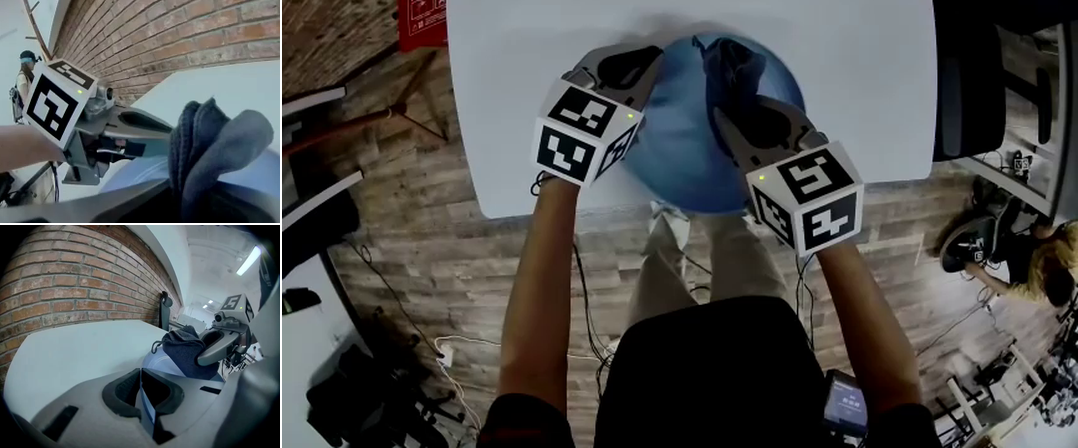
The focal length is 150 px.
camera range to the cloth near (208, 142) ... 9.6 centimeters.
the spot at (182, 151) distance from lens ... 10.0 centimeters.
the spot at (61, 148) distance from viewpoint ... 16.0 centimeters.
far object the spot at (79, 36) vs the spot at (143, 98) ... The spot at (79, 36).
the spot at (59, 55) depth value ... 203.5 centimeters.
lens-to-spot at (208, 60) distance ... 48.9 centimeters.
